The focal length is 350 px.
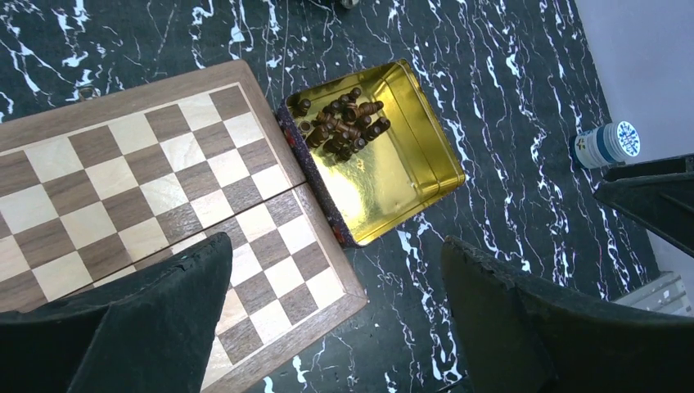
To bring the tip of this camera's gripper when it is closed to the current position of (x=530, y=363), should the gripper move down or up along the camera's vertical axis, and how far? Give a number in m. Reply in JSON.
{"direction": "down", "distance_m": 0.019}

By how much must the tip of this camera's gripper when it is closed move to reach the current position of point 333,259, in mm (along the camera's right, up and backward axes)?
(-5, -43, -215)

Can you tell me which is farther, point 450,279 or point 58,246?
point 58,246

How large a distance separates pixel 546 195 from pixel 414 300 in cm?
29.9

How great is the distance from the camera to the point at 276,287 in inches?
13.23

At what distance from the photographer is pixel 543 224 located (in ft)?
1.771

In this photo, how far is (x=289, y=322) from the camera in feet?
1.101

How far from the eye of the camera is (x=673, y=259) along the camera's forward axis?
647 millimetres

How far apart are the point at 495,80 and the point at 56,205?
0.580m

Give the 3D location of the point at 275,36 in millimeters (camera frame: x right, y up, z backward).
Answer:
(-76, 191, -412)

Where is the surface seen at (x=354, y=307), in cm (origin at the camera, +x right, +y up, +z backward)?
(1.5, -11.1, -36.6)

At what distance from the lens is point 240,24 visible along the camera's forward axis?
397 millimetres

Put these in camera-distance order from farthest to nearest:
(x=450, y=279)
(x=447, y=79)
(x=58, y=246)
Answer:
(x=447, y=79), (x=58, y=246), (x=450, y=279)

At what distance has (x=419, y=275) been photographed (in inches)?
17.05

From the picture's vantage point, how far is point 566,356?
0.216ft

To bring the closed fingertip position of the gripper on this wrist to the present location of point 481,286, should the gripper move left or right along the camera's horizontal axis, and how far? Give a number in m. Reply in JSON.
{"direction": "right", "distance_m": 0.045}

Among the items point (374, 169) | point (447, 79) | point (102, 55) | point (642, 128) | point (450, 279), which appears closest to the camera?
point (450, 279)

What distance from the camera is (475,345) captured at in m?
0.111

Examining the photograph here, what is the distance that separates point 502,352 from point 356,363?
32.1 cm

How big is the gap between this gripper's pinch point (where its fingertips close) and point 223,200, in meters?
0.211

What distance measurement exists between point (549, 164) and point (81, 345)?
0.645 meters

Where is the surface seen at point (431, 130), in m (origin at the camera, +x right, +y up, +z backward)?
(0.110, 0.084, -0.428)

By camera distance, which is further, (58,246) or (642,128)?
(642,128)

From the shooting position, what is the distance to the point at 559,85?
2.043 ft

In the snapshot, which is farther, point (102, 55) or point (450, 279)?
point (102, 55)

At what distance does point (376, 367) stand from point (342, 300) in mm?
95

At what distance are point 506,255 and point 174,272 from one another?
1.614 feet
